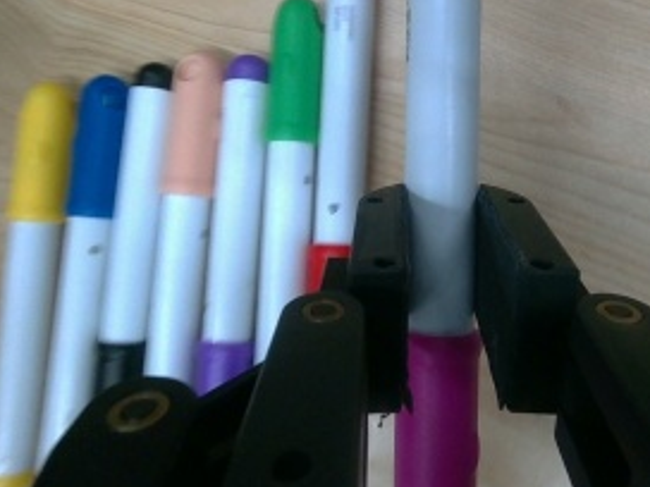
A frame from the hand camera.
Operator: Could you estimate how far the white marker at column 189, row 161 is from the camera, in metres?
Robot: approx. 0.161 m
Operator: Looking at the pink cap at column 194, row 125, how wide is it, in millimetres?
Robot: approx. 15 mm
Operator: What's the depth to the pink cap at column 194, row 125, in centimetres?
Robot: approx. 16.2 cm
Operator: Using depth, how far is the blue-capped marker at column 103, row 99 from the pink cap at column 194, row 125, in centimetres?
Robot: approx. 3.3 cm
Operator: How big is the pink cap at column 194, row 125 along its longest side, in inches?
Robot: approx. 1.8 in
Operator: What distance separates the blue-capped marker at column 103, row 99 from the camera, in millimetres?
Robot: approx. 167 mm
